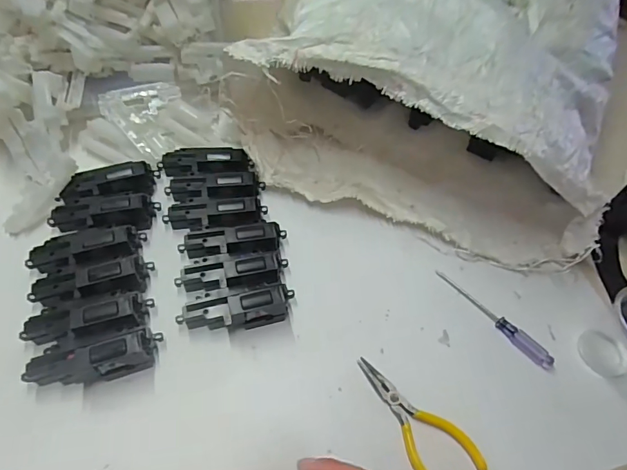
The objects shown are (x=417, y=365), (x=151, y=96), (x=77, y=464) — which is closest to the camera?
(x=77, y=464)

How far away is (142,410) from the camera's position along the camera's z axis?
0.352 meters

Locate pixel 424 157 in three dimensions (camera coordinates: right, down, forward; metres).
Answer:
(0.131, -0.092, 0.501)

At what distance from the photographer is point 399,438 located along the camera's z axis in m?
0.349

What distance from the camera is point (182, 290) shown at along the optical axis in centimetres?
41.5

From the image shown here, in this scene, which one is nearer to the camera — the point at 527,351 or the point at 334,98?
the point at 527,351

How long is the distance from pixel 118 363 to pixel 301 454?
0.168m

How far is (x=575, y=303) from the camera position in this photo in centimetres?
42.0

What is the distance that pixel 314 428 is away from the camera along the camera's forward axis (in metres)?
0.356

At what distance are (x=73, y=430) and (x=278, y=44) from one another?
0.370m

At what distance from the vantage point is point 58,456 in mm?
327

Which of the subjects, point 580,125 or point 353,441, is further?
point 580,125

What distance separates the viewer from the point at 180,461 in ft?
1.096

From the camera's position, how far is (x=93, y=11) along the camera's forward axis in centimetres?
47.8

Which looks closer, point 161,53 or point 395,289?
point 395,289

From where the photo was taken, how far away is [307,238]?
0.460 m

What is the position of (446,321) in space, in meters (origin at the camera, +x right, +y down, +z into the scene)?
(0.128, 0.083, 0.406)

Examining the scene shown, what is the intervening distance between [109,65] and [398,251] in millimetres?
416

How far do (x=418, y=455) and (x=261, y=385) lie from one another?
142 millimetres

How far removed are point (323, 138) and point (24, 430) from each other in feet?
1.328

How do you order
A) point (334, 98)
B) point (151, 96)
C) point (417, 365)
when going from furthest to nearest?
1. point (334, 98)
2. point (151, 96)
3. point (417, 365)

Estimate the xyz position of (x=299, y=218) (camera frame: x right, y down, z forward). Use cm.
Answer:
(-1.5, -1.8, 47.3)

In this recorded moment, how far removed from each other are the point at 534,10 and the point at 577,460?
1.524 feet
